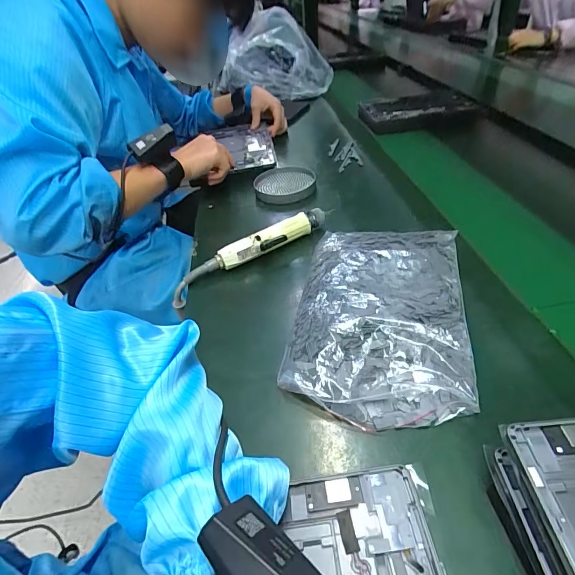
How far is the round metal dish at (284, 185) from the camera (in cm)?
67.9
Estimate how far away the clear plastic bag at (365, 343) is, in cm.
40.8
